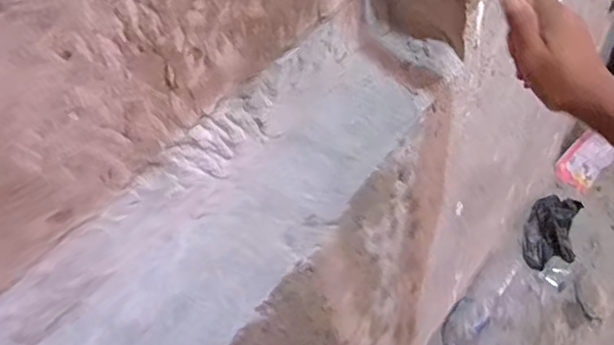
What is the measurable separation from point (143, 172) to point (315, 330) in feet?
0.90

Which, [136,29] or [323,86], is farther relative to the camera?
[323,86]

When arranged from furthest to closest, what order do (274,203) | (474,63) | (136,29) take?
(474,63) → (274,203) → (136,29)

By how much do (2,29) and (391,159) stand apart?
357mm

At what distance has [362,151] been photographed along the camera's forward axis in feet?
1.87

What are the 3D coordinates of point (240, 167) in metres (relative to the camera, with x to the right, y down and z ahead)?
(-0.060, -0.005, 0.564)

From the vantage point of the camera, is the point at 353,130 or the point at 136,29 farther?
the point at 353,130

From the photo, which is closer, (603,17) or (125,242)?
(125,242)

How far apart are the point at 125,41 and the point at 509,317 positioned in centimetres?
119.6

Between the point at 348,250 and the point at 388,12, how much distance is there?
0.27m

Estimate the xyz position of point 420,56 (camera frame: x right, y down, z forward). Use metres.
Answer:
(0.129, -0.131, 0.613)

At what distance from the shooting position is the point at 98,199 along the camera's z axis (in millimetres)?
472

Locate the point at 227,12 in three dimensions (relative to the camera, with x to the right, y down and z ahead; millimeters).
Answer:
(-61, -132, 473)

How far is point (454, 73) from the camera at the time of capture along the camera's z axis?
610mm

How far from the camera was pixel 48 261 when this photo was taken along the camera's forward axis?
1.542 feet

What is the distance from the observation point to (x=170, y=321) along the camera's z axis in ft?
1.69

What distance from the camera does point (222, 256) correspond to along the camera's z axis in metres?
0.53

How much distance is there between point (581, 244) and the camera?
1.44 meters

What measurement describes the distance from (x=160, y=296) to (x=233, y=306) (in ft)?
0.21

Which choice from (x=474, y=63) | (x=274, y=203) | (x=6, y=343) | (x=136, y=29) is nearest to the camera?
(x=136, y=29)

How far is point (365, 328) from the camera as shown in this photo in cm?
79.2

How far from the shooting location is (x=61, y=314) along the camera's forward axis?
50.1 cm

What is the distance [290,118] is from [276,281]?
170 millimetres
